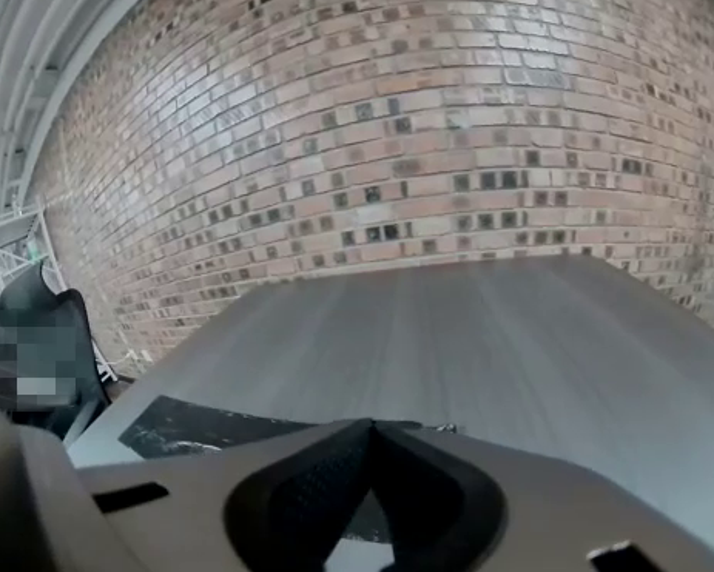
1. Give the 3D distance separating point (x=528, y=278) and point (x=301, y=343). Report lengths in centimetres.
Just about 53.5 cm.
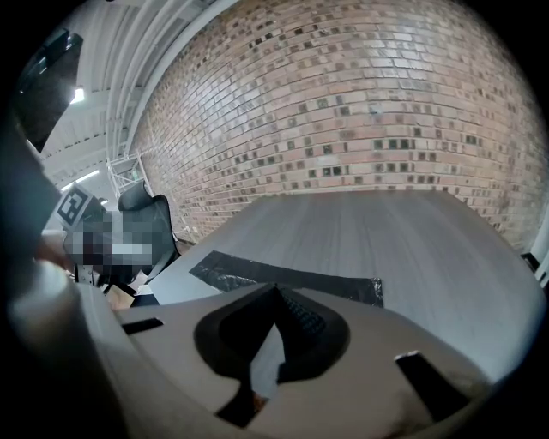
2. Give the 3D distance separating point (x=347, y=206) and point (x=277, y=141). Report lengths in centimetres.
Just about 52.4 cm.
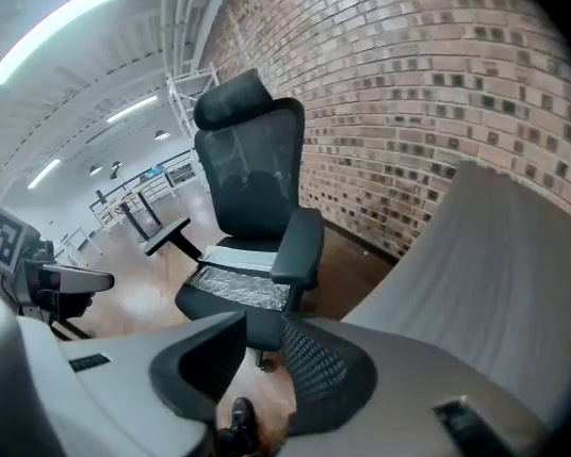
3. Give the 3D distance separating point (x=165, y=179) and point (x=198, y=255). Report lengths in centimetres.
Just about 467.3 cm.
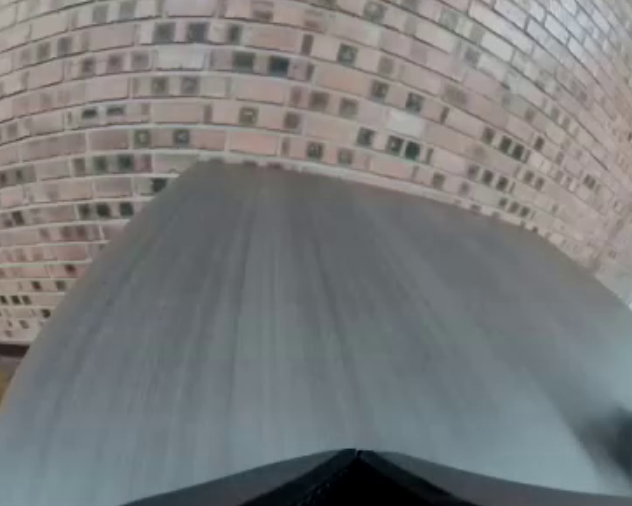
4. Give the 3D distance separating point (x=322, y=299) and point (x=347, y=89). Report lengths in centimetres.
Just about 56.7 cm.
